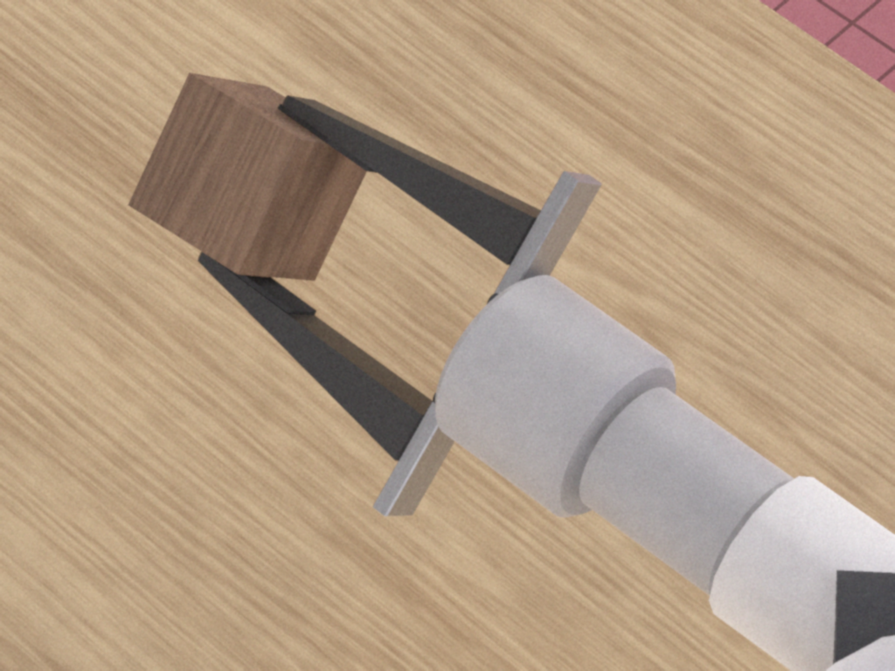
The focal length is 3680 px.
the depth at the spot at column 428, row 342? 48.8in
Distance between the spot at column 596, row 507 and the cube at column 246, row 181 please 6.0in
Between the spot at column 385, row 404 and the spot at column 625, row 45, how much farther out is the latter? 7.4in
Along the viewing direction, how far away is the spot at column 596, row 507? 42.8in
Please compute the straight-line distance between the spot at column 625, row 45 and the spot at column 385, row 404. 9.4in
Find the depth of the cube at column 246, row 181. 44.8in
